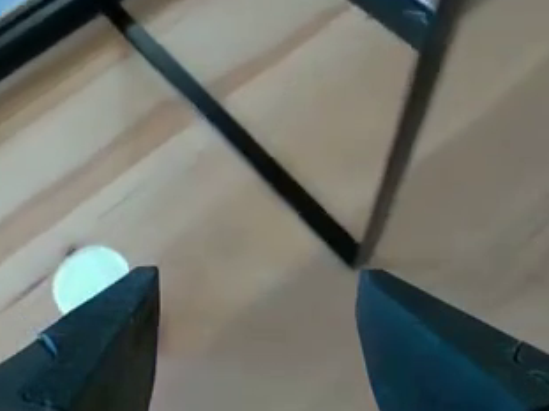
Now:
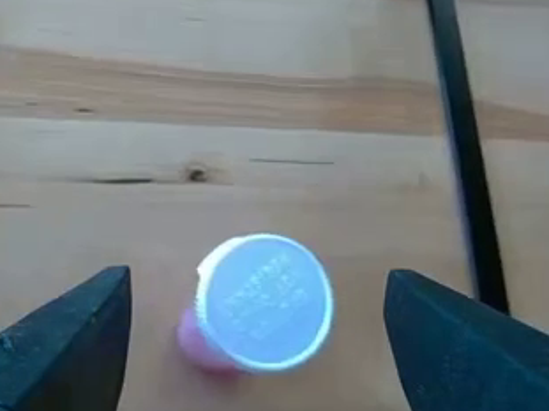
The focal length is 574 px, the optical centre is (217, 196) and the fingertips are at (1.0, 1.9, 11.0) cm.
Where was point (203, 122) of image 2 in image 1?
[56, 220]
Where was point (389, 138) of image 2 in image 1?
[167, 145]
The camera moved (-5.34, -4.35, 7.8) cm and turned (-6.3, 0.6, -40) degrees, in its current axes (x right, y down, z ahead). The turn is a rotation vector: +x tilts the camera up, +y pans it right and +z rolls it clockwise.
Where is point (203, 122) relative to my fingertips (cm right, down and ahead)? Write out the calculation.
Same point in image 1: (56, 220)
Lens distortion: small
Corrected for the turn = (56, 220) rotated by (6.3, -0.6, 40) degrees = (92, 49)
Parallax in x = 92 - 203 = -111 px
Pixels from centre = 92 - 217 = -125 px
Depth = (focal length * move right - pixels from centre * move ahead) / parallax = (574 * (-5.34) - (-125) * 7.8) / (-111) = (-3065.16 - (-975)) / (-111) = -2090.16 / (-111) = 18.8 cm
Right of the camera = (x - centre x) * depth / focal length = (203 - 217) * 18.8 / 574 = -0.5 cm
Down from the camera = (y - centre y) * depth / focal length = (122 - 196) * 18.8 / 574 = -2.4 cm
Offset = (right, down, depth) - fingertips = (-0.5, -2.4, 18.8) - (1.0, 1.9, 11.0) = (-1.5, -4.3, 7.8) cm
Between the fingers? no
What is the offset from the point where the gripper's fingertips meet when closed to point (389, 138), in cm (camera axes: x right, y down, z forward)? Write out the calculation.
Same point in image 1: (167, 145)
Lens distortion: small
Corrected for the turn = (167, 145) rotated by (6.3, -0.6, 40) degrees = (227, 63)
Parallax in x = 227 - 389 = -162 px
Pixels from centre = 227 - 217 = 10 px
Depth = (focal length * move right - pixels from centre * move ahead) / parallax = (574 * (-5.34) - 10 * 7.8) / (-162) = (-3065.16 - 78) / (-162) = -3143.16 / (-162) = 19.4 cm
Right of the camera = (x - centre x) * depth / focal length = (389 - 217) * 19.4 / 574 = 5.8 cm
Down from the camera = (y - centre y) * depth / focal length = (138 - 196) * 19.4 / 574 = -2.0 cm
Offset = (right, down, depth) - fingertips = (5.8, -2.0, 19.4) - (1.0, 1.9, 11.0) = (4.8, -3.9, 8.4) cm
Between the fingers? no
